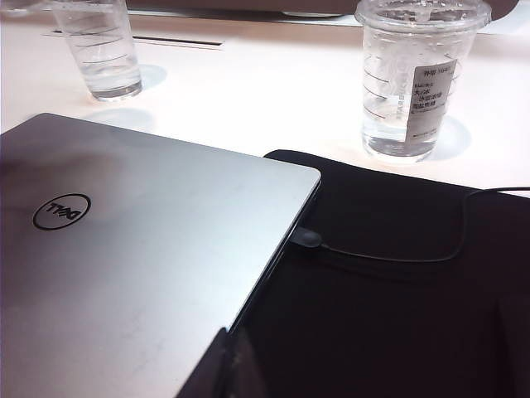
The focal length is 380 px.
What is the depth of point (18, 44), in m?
0.694
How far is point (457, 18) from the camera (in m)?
0.258
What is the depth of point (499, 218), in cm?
26.7
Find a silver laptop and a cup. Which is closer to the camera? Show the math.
Silver laptop: pixel (142, 238), depth: about 24.8 cm
Cup: pixel (94, 26), depth: about 41.8 cm
Compare the depths: 24.8 < 41.8
Answer: silver laptop
